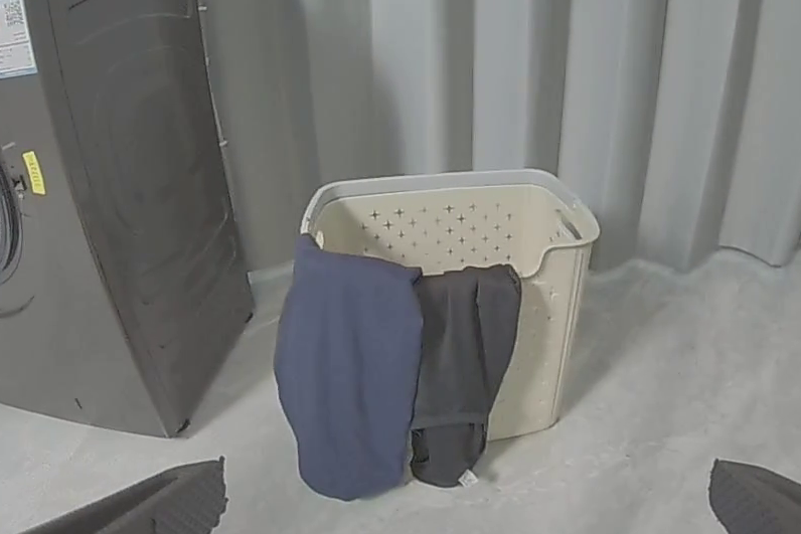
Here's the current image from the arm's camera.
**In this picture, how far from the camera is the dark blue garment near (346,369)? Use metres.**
0.598 m

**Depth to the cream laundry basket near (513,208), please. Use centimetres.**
86.5 cm

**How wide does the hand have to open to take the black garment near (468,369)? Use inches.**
4.3 in

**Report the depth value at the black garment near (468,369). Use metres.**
0.619 m

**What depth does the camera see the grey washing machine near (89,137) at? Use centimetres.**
56.4 cm

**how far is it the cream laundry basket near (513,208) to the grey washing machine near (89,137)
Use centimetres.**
63.3 cm

